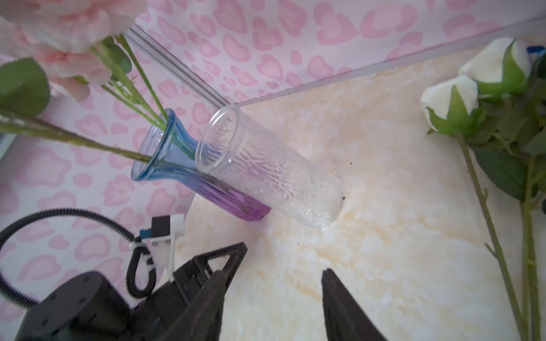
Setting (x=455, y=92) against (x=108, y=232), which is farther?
(x=108, y=232)

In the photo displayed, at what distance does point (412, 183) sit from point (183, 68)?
65.1 centimetres

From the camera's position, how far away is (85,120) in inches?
18.79

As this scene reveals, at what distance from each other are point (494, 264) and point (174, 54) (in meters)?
0.741

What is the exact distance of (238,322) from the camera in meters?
0.324

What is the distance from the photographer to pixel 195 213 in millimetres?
553

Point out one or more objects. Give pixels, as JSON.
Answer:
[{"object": "thin green stems", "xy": [529, 251]}]

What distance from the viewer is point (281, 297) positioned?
0.954 ft

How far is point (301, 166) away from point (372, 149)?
0.443 feet

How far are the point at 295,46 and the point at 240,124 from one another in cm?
30.9

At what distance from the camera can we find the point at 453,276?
0.185m

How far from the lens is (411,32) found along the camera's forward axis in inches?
11.41

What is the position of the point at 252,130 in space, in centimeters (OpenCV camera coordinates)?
(-1.7, -3.4, 17.2)

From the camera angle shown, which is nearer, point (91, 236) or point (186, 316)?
point (186, 316)

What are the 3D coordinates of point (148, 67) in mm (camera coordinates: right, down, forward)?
(-357, -283, 556)

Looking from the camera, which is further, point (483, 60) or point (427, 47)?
point (427, 47)

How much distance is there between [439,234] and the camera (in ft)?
0.664

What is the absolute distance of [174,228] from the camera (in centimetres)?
29.0
